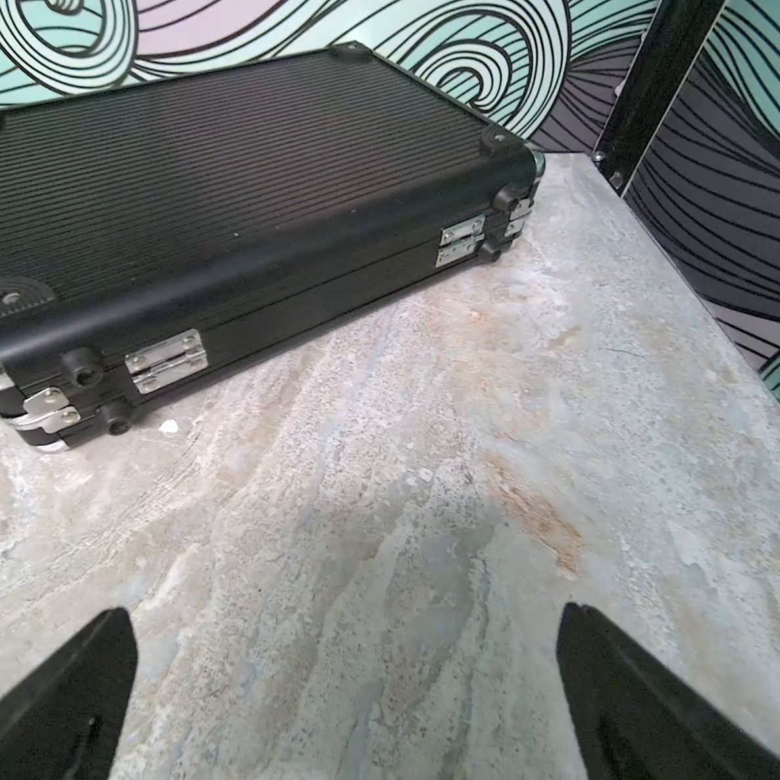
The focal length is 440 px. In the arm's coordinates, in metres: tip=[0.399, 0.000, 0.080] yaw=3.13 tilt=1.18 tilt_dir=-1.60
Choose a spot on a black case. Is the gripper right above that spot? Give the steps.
Black case: at (214, 196)
Going straight down, the gripper lands at: (328, 691)
Gap right in the image ≈ -0.062 m
Gap up in the image ≈ 0.180 m
Image right, in the arm's axes = (cos(yaw), sin(yaw)) = (cos(3.13), sin(3.13)) = (-1.000, 0.012)
Image up, in the arm's axes = (-sin(yaw), cos(yaw)) = (-0.012, -1.000)
Move = gap right · image right + gap up · image up = -0.062 · (-1.000, 0.012) + 0.180 · (-0.012, -1.000) = (0.060, -0.181) m
New position = tip + move = (0.399, 0.000) + (0.060, -0.181) = (0.459, -0.181) m
Distance to move = √(0.060² + (-0.181)²) = 0.191 m
Lined up (within 0.02 m)? 0.191 ≥ 0.02, so no
